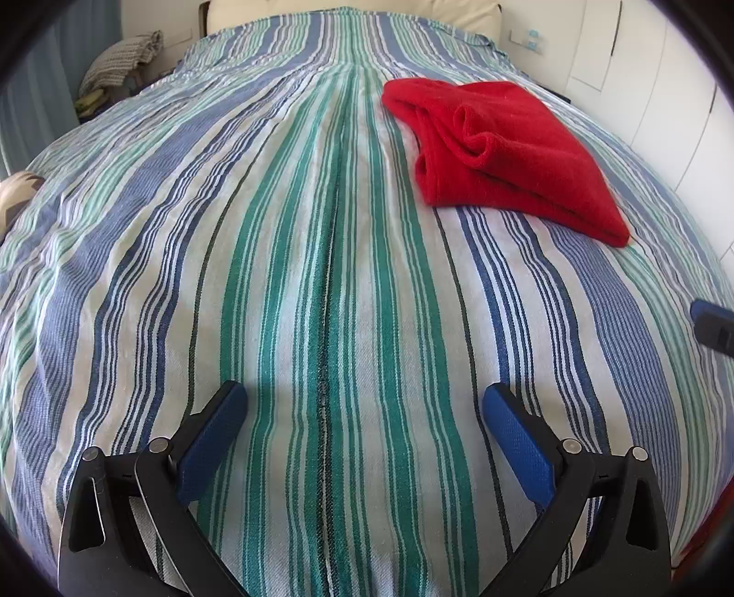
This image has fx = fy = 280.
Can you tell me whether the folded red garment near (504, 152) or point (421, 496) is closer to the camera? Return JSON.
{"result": "point (421, 496)"}
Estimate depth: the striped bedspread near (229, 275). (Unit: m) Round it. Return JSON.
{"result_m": 0.11}
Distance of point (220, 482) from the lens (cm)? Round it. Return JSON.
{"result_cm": 7}
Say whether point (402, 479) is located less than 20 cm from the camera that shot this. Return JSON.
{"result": true}
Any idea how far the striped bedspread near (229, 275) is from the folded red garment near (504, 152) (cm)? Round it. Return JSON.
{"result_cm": 16}
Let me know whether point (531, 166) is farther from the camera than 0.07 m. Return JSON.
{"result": true}
